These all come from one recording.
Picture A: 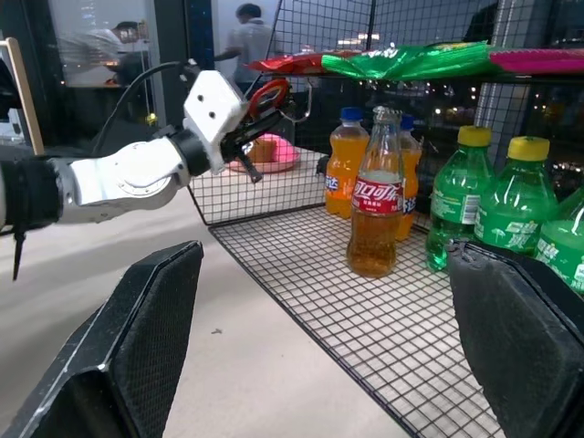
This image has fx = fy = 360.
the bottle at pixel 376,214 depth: 361 mm
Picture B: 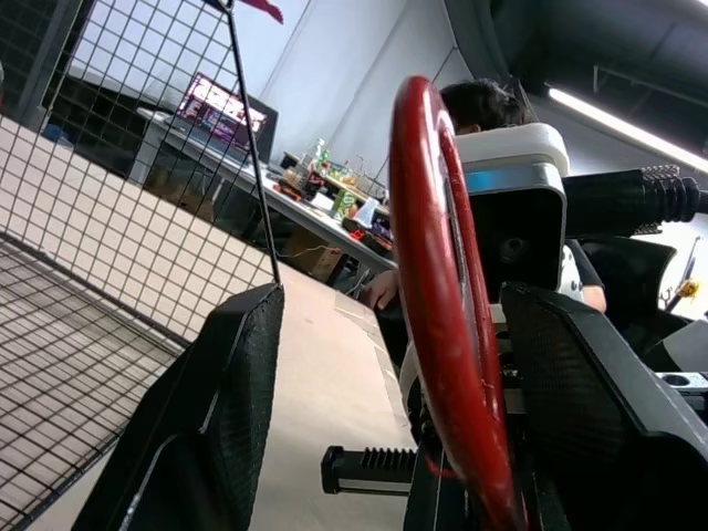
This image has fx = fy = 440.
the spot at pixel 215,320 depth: 75 mm
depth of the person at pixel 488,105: 951 mm
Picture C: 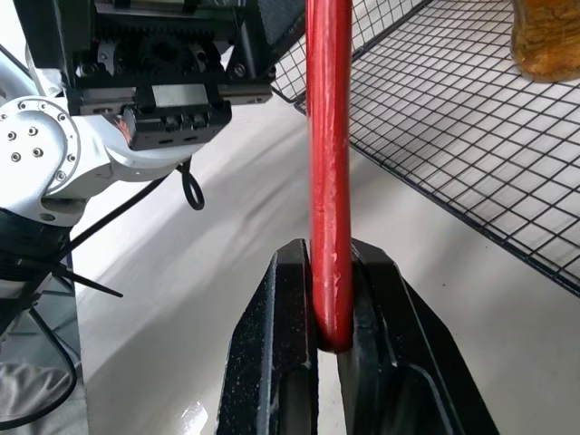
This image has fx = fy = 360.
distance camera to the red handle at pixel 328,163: 63 mm
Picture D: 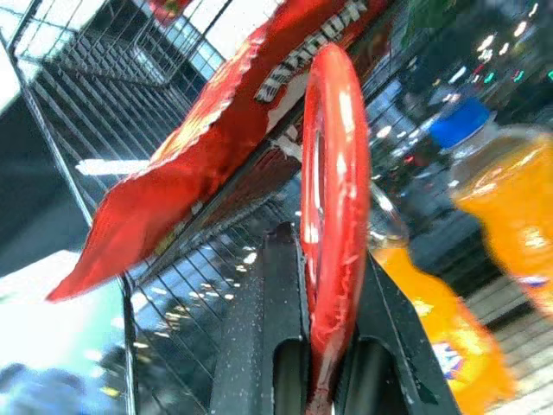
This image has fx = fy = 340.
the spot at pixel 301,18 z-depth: 79 mm
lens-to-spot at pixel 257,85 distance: 89 mm
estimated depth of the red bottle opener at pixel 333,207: 54 mm
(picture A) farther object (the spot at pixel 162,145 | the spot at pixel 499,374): The spot at pixel 162,145
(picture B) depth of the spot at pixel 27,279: 277 mm
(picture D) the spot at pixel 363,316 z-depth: 64 mm
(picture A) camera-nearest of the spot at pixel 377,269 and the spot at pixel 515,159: The spot at pixel 515,159
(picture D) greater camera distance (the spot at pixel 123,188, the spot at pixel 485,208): The spot at pixel 485,208
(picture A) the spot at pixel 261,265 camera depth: 407 mm
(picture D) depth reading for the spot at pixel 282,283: 69 mm
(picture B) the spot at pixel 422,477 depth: 101 mm
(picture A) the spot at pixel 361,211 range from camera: 367 mm
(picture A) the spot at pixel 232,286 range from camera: 364 mm
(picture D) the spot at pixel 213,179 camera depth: 114 mm
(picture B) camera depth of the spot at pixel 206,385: 63 mm
